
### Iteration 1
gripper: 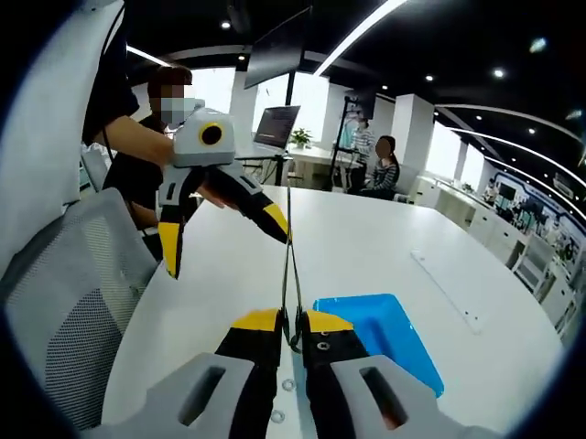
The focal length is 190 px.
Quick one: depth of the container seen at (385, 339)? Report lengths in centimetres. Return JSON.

{"value_cm": 21.0}


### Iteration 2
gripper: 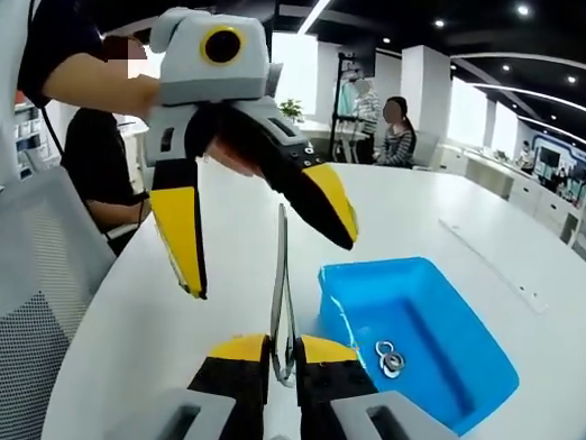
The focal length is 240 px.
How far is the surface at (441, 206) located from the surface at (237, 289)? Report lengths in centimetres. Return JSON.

{"value_cm": 51.8}

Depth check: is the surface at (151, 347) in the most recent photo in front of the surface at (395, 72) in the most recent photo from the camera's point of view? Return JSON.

{"value": true}

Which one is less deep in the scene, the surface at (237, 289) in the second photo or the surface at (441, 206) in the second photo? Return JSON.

{"value": "surface at (237, 289) in the second photo"}

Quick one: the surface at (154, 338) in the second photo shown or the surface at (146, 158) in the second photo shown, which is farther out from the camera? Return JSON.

{"value": "surface at (154, 338) in the second photo shown"}

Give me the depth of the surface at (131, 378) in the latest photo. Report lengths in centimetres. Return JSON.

{"value_cm": 12.3}

